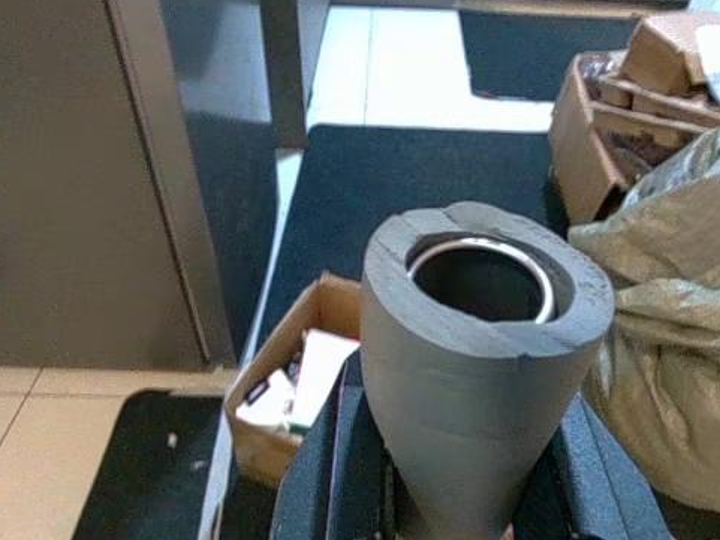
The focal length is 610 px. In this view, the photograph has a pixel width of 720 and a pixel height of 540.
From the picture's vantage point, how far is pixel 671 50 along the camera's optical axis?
1085 millimetres

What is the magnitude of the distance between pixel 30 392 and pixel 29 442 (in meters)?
0.110

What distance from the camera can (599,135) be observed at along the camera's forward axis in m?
1.219

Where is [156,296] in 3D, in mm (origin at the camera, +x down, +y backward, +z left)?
(44, -1017, 335)

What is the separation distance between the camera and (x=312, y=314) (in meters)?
1.070

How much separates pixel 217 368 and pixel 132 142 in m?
0.488

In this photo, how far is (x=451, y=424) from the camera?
67 mm

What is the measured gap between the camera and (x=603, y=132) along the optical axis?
1216 mm

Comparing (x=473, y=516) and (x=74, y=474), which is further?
(x=74, y=474)

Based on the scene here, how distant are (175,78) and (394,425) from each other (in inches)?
30.23

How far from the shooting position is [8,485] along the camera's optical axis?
39.58 inches

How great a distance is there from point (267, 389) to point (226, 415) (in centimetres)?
8.6

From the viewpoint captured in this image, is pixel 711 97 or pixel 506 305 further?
pixel 711 97

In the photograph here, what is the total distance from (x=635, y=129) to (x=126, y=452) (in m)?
1.092

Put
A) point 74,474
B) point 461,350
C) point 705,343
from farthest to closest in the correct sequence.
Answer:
1. point 74,474
2. point 705,343
3. point 461,350

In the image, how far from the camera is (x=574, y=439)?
77mm

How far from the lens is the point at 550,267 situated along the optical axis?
74 mm

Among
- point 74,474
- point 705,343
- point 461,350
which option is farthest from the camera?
point 74,474

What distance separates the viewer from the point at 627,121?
1.140m

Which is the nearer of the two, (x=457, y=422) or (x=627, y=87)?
(x=457, y=422)

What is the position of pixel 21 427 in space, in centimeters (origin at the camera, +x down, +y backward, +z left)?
(27.5, -108.5, 59.1)

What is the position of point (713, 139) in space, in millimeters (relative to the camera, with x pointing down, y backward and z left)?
(-193, -864, -523)
